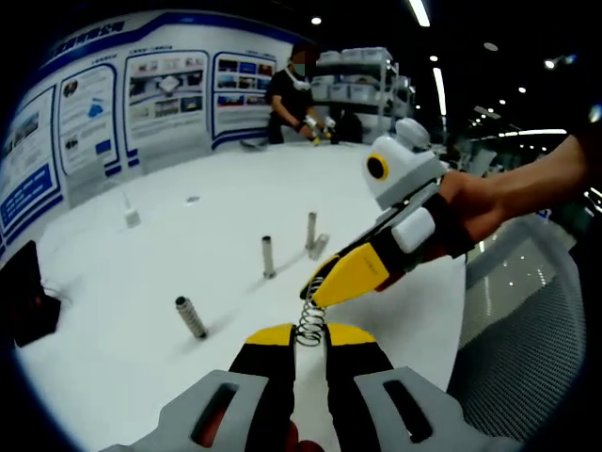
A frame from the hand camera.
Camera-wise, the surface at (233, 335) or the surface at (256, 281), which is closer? The surface at (233, 335).
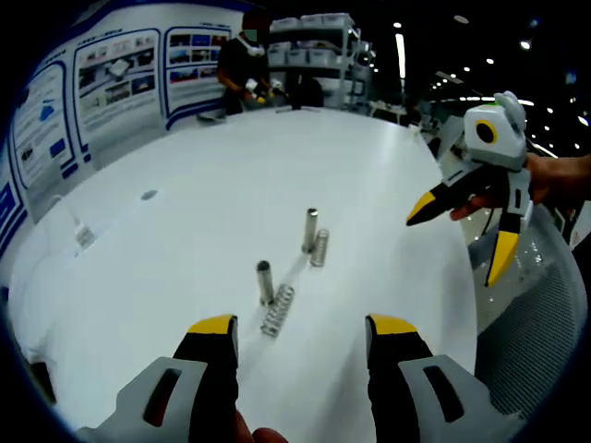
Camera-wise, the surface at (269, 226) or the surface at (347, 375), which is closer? The surface at (347, 375).
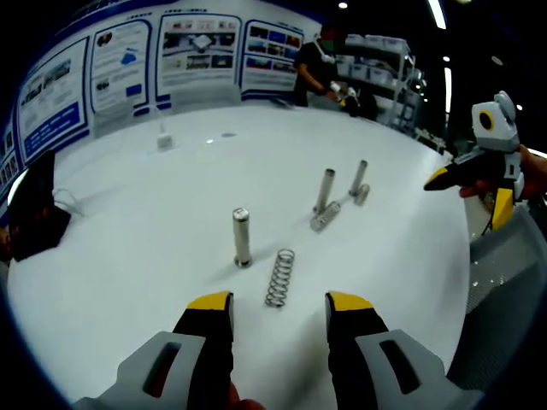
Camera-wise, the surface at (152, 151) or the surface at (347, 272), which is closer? The surface at (347, 272).
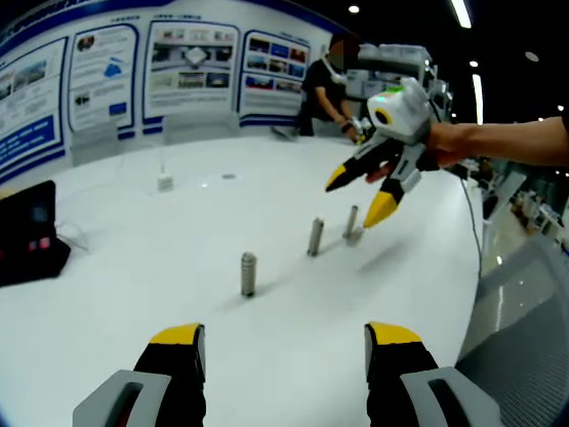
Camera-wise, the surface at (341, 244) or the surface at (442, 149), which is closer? The surface at (442, 149).
